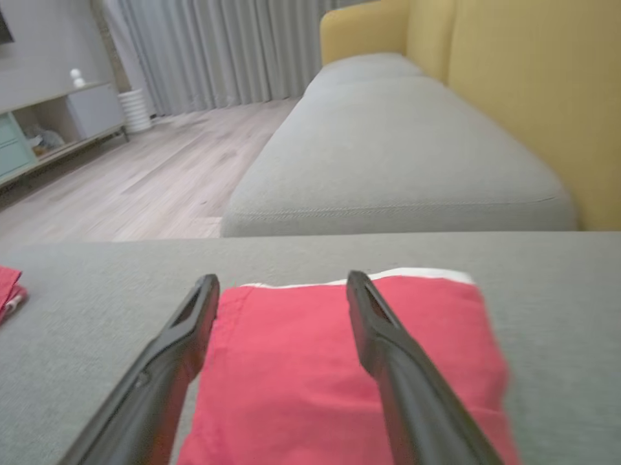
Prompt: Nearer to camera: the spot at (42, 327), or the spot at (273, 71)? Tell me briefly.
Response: the spot at (42, 327)

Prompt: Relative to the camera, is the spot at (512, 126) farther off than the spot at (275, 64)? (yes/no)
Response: No.

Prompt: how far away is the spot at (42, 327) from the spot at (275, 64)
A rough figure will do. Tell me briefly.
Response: The distance is about 360 cm.

